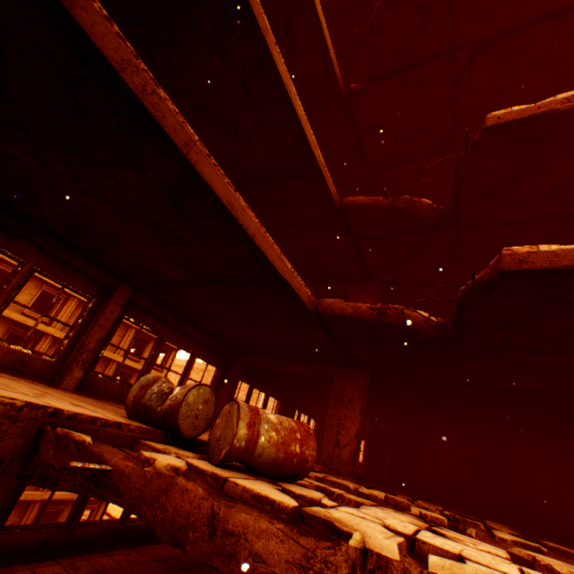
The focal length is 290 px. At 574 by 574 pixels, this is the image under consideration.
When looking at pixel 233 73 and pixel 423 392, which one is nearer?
pixel 233 73

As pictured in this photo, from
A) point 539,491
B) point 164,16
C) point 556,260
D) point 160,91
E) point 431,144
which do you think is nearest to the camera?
point 160,91

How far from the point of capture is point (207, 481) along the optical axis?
2045 millimetres

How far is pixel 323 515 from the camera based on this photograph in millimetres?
1697

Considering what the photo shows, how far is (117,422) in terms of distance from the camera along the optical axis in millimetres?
2527

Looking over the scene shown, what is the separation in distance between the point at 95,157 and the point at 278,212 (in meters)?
4.94

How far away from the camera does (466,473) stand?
9906mm

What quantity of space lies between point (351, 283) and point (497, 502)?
8.41m

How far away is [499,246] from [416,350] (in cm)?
351

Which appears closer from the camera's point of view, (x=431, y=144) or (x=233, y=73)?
(x=233, y=73)

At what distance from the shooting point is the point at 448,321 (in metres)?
5.25

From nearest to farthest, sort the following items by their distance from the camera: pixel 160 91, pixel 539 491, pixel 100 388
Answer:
pixel 160 91
pixel 100 388
pixel 539 491

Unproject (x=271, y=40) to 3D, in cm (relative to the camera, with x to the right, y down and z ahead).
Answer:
(-26, -411, 479)

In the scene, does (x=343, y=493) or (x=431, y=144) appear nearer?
(x=343, y=493)

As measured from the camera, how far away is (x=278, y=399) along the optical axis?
1378 cm

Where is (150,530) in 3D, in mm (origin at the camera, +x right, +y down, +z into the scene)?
(-3772, 6715, 7914)

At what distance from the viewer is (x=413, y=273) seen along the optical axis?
8867 mm

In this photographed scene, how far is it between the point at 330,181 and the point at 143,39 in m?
4.46

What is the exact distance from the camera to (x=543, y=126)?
471 cm

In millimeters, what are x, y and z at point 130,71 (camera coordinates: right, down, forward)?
(-1461, -2014, 2680)

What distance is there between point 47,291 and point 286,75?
21.7 meters

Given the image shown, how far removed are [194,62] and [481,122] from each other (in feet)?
23.8

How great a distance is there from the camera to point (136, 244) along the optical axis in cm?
535
